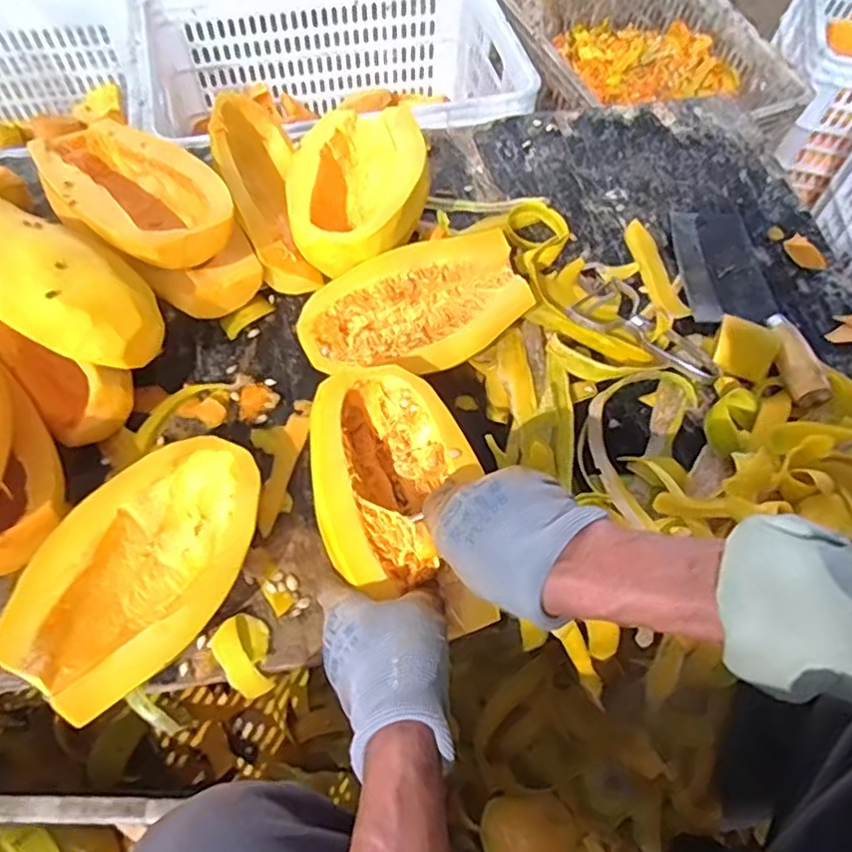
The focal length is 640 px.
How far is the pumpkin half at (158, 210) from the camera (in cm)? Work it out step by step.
Edge pixels: (34, 139), (224, 248)
Real size ≈ 20.3 cm
Size in the image = √((224 − 34)² + (248 − 139)²) = 219 px
Depth = focal length × real size ÷ size in the image = 640 × 20.3 ÷ 219 = 59.3 cm
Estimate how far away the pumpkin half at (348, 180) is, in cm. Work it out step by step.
Edge pixels: (338, 109), (338, 277)
Real size ≈ 17.0 cm
Size in the image = 277 − 109 = 168 px
Depth = focal length × real size ÷ size in the image = 640 × 17.0 ÷ 168 = 64.8 cm
